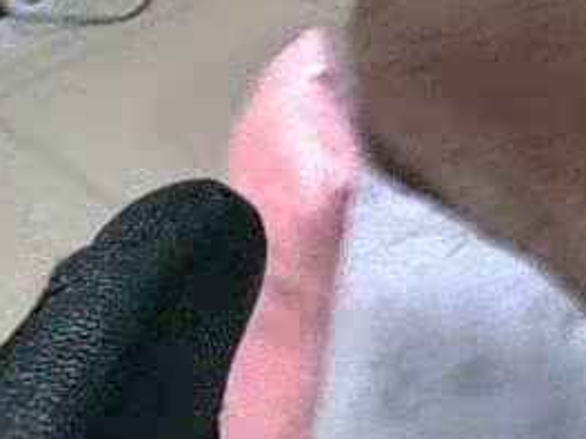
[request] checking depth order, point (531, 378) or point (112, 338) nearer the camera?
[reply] Point (112, 338).
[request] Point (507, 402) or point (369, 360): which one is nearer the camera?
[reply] Point (507, 402).
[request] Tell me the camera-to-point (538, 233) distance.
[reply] About 50.9 cm.
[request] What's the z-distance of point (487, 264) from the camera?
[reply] About 48.3 cm.
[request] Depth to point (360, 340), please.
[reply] About 52.1 cm.
